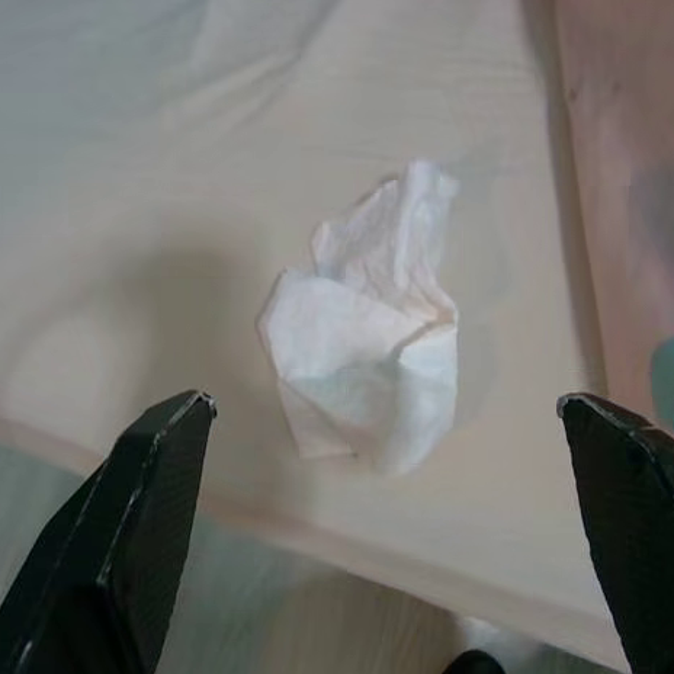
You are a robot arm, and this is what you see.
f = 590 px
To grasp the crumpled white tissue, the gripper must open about 9.1 cm.
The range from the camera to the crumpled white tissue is 26.3 cm.
